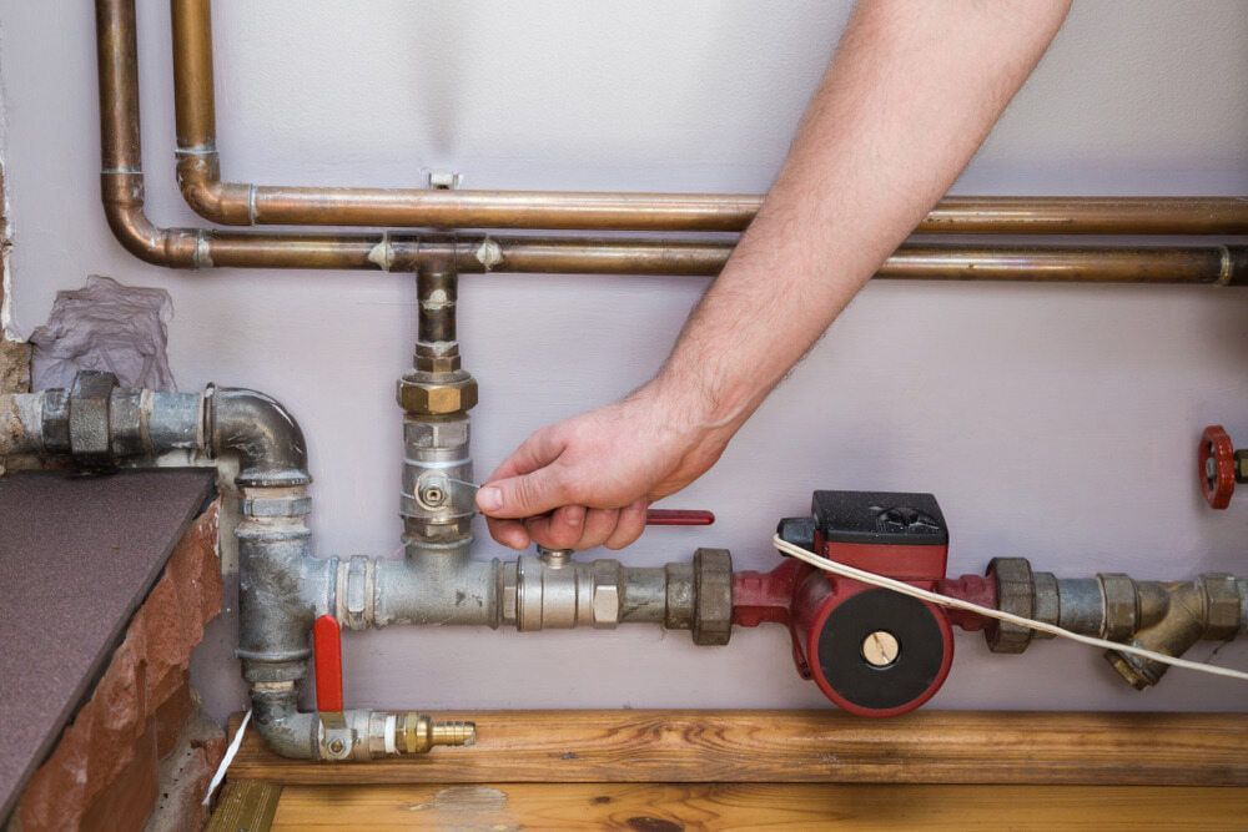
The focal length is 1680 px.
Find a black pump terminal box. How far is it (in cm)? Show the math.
Position in the image: (879, 518)
Edge pixels: (811, 512), (944, 524)
Size in pixels = sqrt((944 - 811)**2 + (524 - 512)**2) = 134 px
Real size ~ 8.8 cm
Distance = focal length * real size / size in pixels = 1680 * 8.8 / 134 = 110.3 cm
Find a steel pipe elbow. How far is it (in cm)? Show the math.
Position in the image: (256, 437)
Edge pixels: (206, 389), (306, 484)
Size in pixels = sqrt((306 - 206)**2 + (484 - 389)**2) = 138 px
Real size ~ 9.3 cm
Distance = focal length * real size / size in pixels = 1680 * 9.3 / 138 = 113.2 cm
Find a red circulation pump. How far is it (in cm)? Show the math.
Position in the image: (860, 614)
Edge pixels: (815, 492), (917, 706)
Size in pixels = sqrt((917 - 815)**2 + (706 - 492)**2) = 237 px
Real size ~ 15.7 cm
Distance = focal length * real size / size in pixels = 1680 * 15.7 / 237 = 111.3 cm
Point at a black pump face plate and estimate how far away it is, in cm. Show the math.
Position in the image: (891, 675)
Edge pixels: (819, 653), (944, 646)
Size in pixels = sqrt((944 - 819)**2 + (653 - 646)**2) = 125 px
Real size ~ 8.2 cm
Distance = focal length * real size / size in pixels = 1680 * 8.2 / 125 = 110.2 cm
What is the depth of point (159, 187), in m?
1.133
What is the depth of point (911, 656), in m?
1.108
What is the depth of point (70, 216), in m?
1.137
